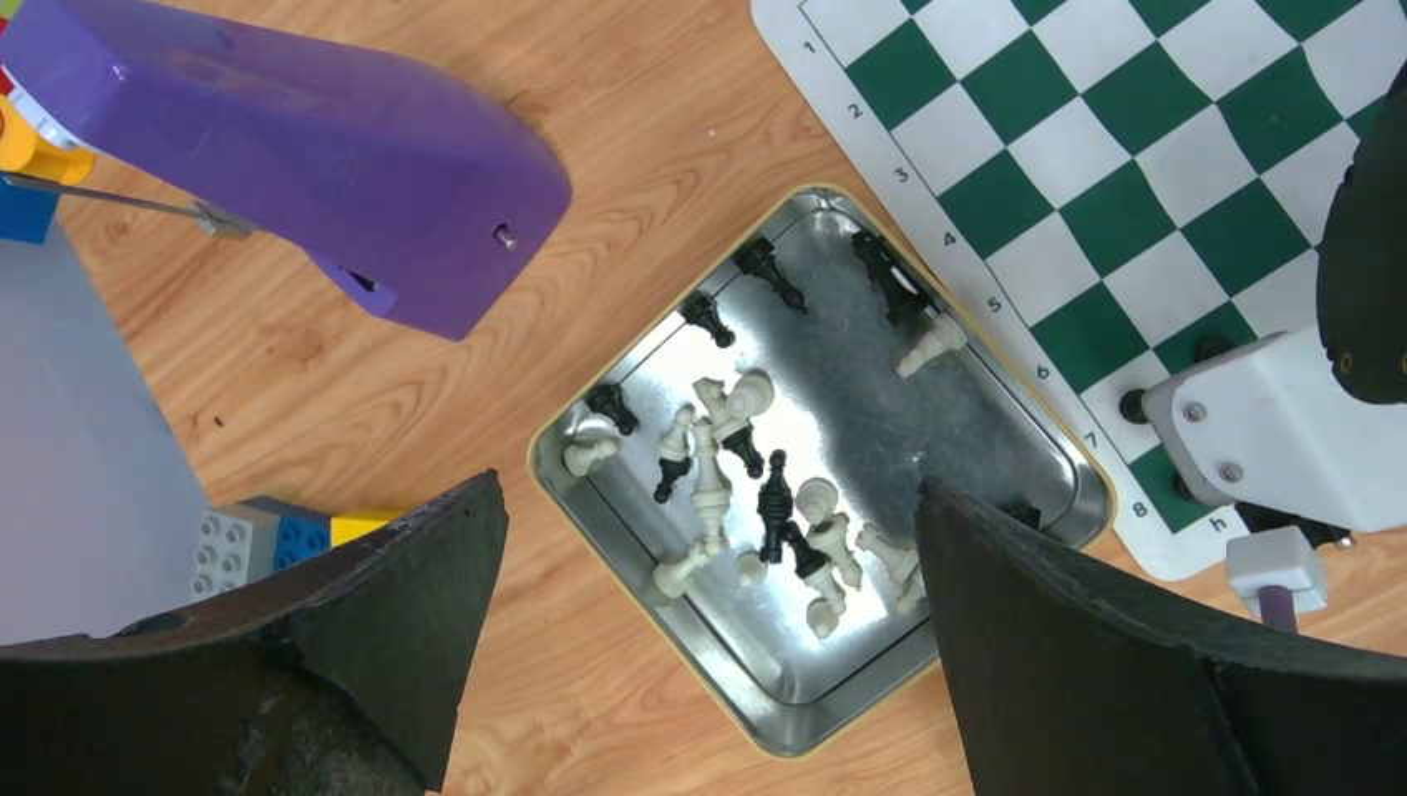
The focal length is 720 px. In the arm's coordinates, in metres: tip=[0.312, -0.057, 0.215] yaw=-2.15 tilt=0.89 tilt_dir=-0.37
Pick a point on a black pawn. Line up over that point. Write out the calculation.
Black pawn: at (701, 322)
Where the gripper would land: (808, 432)
Gap right in the image ≈ -0.051 m
Gap up in the image ≈ 0.052 m
Image right, in the arm's axes = (cos(yaw), sin(yaw)) = (cos(-2.15), sin(-2.15)) = (-0.547, -0.837)
Image up, in the arm's axes = (-sin(yaw), cos(yaw)) = (0.837, -0.547)
Move = gap right · image right + gap up · image up = -0.051 · (-0.547, -0.837) + 0.052 · (0.837, -0.547) = (0.071, 0.014) m
New position = tip + move = (0.312, -0.057) + (0.071, 0.014) = (0.383, -0.043) m
Length of the move = √(0.071² + 0.014²) = 0.072 m
Lined up to begin with (within 0.02 m)? 0.072 ≥ 0.02, so no
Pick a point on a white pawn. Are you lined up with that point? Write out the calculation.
White pawn: at (944, 339)
Where the gripper would land: (808, 432)
Gap right in the image ≈ 0.060 m
Gap up in the image ≈ 0.044 m
Image right, in the arm's axes = (cos(yaw), sin(yaw)) = (cos(-2.15), sin(-2.15)) = (-0.547, -0.837)
Image up, in the arm's axes = (-sin(yaw), cos(yaw)) = (0.837, -0.547)
Move = gap right · image right + gap up · image up = 0.060 · (-0.547, -0.837) + 0.044 · (0.837, -0.547) = (0.004, -0.074) m
New position = tip + move = (0.312, -0.057) + (0.004, -0.074) = (0.316, -0.131) m
Length of the move = √(0.004² + (-0.074)²) = 0.074 m
Lined up (within 0.02 m)? 0.074 ≥ 0.02, so no
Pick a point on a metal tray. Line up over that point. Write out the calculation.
Metal tray: at (871, 430)
Where the gripper would land: (808, 432)
Gap right in the image ≈ 0.029 m
Gap up in the image ≈ 0.002 m
Image right, in the arm's axes = (cos(yaw), sin(yaw)) = (cos(-2.15), sin(-2.15)) = (-0.547, -0.837)
Image up, in the arm's axes = (-sin(yaw), cos(yaw)) = (0.837, -0.547)
Move = gap right · image right + gap up · image up = 0.029 · (-0.547, -0.837) + 0.002 · (0.837, -0.547) = (-0.014, -0.025) m
New position = tip + move = (0.312, -0.057) + (-0.014, -0.025) = (0.298, -0.082) m
Length of the move = √((-0.014)² + (-0.025)²) = 0.029 m
Lined up to begin with (within 0.02 m)? 0.029 ≥ 0.02, so no
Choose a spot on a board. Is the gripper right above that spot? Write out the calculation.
Board: at (1097, 145)
Where the gripper would land: (808, 432)
Gap right in the image ≈ 0.123 m
Gap up in the image ≈ 0.130 m
Image right, in the arm's axes = (cos(yaw), sin(yaw)) = (cos(-2.15), sin(-2.15)) = (-0.547, -0.837)
Image up, in the arm's axes = (-sin(yaw), cos(yaw)) = (0.837, -0.547)
Move = gap right · image right + gap up · image up = 0.123 · (-0.547, -0.837) + 0.130 · (0.837, -0.547) = (0.042, -0.174) m
New position = tip + move = (0.312, -0.057) + (0.042, -0.174) = (0.354, -0.231) m
Length of the move = √(0.042² + (-0.174)²) = 0.179 m
Lined up (within 0.02 m)? 0.179 ≥ 0.02, so no
